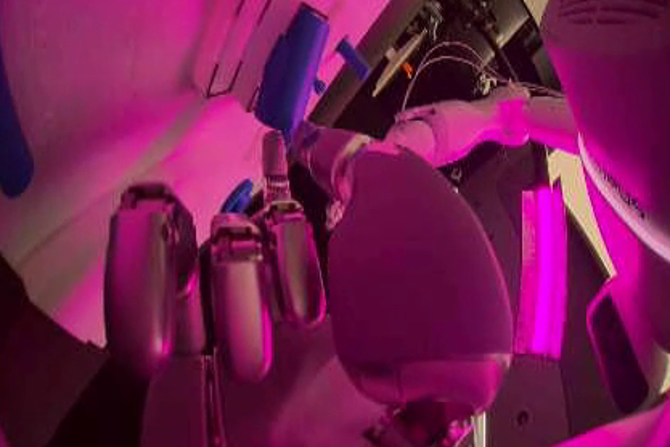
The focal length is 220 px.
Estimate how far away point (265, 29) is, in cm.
10.0
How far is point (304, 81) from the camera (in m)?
0.119
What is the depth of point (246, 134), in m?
0.204
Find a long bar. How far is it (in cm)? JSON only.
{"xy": [290, 69], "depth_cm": 11.5}
